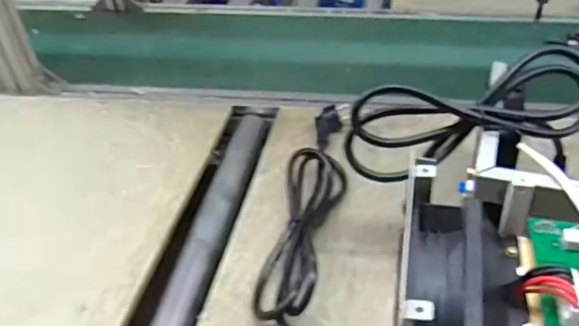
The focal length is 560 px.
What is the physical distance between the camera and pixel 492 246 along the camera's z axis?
1.085ft

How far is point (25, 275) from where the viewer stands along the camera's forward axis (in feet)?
2.055

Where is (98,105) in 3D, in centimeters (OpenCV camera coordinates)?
(-29.4, -9.0, 89.7)

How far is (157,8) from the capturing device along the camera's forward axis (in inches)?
48.31

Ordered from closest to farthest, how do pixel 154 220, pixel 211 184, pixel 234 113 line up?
pixel 154 220 < pixel 211 184 < pixel 234 113

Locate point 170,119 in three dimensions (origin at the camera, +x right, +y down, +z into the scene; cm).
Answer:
(-17.3, -6.5, 84.3)

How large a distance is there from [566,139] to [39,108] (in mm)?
783

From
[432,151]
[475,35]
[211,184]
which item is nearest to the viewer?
[432,151]

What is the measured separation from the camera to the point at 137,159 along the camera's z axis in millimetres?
767

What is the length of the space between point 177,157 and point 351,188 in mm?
247

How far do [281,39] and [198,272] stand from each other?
59.4cm

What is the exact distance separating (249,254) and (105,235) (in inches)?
6.69

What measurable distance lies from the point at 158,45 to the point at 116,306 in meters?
0.649

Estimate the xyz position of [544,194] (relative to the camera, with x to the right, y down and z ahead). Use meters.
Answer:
(0.214, 0.027, 0.446)

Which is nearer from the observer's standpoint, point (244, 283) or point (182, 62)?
point (244, 283)

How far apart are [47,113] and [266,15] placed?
0.496 metres

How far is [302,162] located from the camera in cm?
67.2

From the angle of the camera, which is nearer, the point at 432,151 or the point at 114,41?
the point at 432,151

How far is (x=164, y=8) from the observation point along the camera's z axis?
48.45 inches

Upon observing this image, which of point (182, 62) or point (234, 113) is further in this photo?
point (182, 62)

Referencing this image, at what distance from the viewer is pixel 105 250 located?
63.9 centimetres

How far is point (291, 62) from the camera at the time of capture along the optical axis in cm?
101.2

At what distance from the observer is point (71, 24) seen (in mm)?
1147
